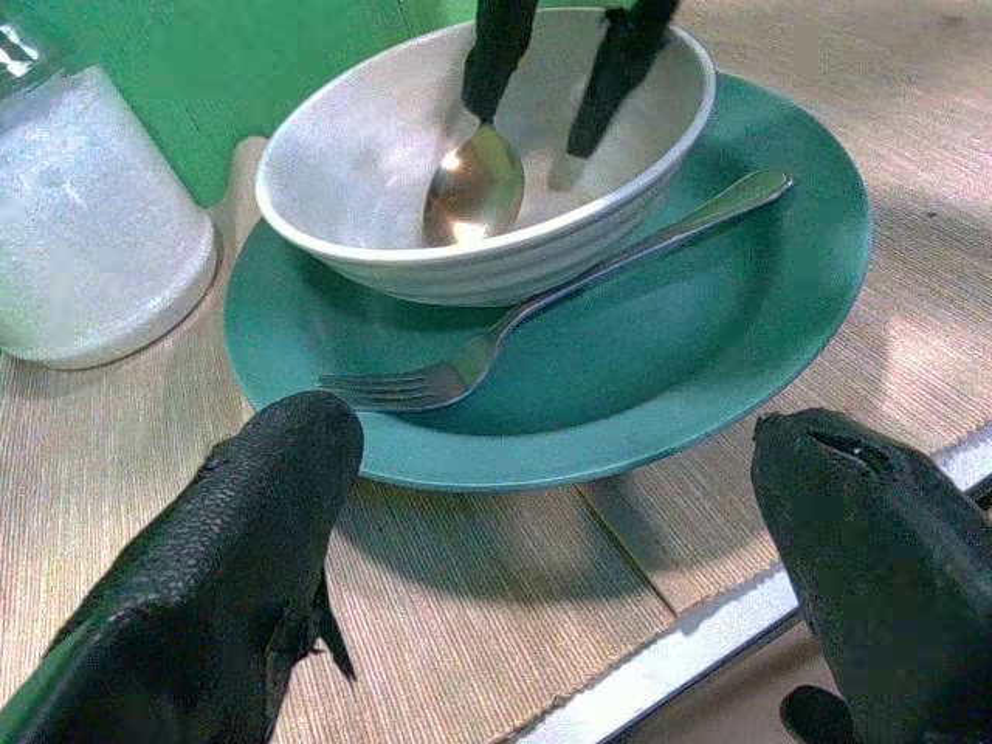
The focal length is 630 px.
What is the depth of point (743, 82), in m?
0.240
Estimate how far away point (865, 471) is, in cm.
7.4
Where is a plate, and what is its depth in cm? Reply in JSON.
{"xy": [667, 352], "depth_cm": 19.2}
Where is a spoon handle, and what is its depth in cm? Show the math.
Location: (760, 186)
Opposite edges: (495, 324), (787, 174)
Span in the image = sqrt((787 - 495)^2 + (324 - 174)^2) = 328 px
Actual span: about 11.1 cm
Depth = focal length * actual span / span in the image = 630 * 11.1 / 328 = 21.3 cm
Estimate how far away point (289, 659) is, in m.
0.074
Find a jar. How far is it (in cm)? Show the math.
Location: (109, 256)
Opposite edges: (107, 76), (107, 361)
Span in the image = 361 - 76 = 285 px
Actual span: about 11.9 cm
Depth = focal length * actual span / span in the image = 630 * 11.9 / 285 = 26.3 cm
